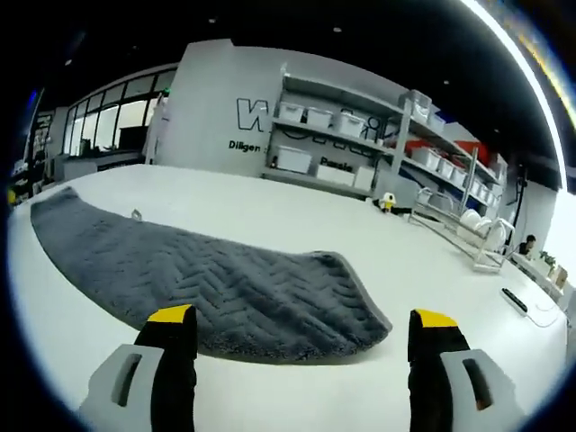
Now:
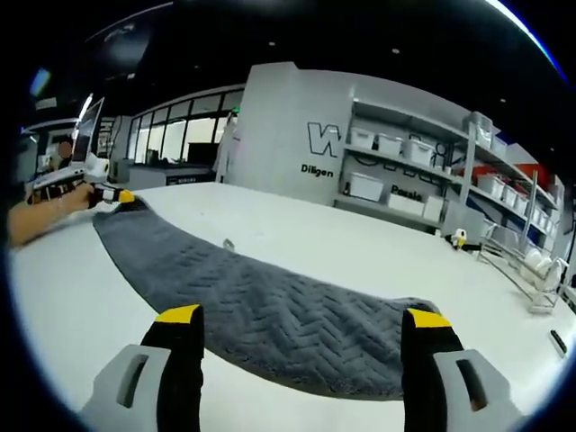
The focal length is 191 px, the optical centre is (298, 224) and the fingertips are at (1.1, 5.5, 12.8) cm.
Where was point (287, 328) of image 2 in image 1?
[168, 280]
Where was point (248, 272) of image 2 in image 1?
[145, 234]
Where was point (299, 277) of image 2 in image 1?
[193, 235]
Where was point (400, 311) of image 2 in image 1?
[301, 266]
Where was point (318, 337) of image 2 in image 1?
[198, 290]
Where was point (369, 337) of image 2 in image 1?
[254, 289]
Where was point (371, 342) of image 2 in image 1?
[257, 294]
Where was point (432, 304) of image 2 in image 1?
[339, 255]
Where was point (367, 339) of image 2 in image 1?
[253, 292]
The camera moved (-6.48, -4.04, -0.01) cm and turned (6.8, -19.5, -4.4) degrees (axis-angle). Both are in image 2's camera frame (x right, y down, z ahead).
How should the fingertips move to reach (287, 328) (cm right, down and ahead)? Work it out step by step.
Match in image 1: (168, 280)
Lens distortion: too large to triangulate
Depth: about 17.9 cm
Right of the camera: about -1.2 cm
Down from the camera: about 10.8 cm
From the fingertips = (right, down, depth) - fingertips = (-1.2, 10.8, 17.9) - (1.1, 5.5, 12.8) = (-2.3, 5.3, 5.1) cm
Between the fingers? no
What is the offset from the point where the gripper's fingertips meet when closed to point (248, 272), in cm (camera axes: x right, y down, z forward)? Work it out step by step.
Match in image 1: (145, 234)
Lens distortion: too large to triangulate
Depth: about 26.3 cm
Right of the camera: about -7.2 cm
Down from the camera: about 6.9 cm
From the fingertips = (right, down, depth) - fingertips = (-7.2, 6.9, 26.3) - (1.1, 5.5, 12.8) = (-8.3, 1.4, 13.5) cm
Between the fingers? no
